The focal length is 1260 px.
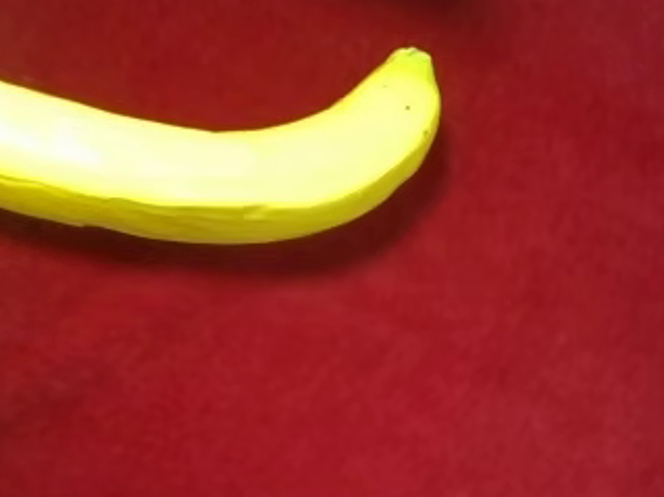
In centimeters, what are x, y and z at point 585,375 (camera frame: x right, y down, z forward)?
(8.8, 4.4, 43.7)

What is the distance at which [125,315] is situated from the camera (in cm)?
40.6

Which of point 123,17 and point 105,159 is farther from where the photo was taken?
point 123,17

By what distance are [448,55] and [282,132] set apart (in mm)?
86

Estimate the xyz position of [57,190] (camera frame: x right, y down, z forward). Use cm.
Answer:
(-8.1, -1.7, 37.8)

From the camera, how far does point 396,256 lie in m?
0.432

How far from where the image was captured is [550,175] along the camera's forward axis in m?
0.453

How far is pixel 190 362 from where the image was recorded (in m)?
0.407

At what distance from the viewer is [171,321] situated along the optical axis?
0.409 m

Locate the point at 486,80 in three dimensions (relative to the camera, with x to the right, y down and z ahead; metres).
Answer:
(0.055, -0.061, 0.457)

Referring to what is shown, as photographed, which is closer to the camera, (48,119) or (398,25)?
(48,119)

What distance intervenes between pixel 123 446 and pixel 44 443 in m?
0.024

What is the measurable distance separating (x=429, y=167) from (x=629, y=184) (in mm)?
76

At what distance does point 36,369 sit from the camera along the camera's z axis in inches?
15.56

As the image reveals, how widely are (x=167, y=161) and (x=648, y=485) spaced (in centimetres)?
19.7

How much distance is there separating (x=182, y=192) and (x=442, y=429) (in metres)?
0.118

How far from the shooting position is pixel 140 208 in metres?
0.384

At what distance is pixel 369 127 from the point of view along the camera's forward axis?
408mm

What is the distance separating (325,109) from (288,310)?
0.073m

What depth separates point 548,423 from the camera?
42.9 cm
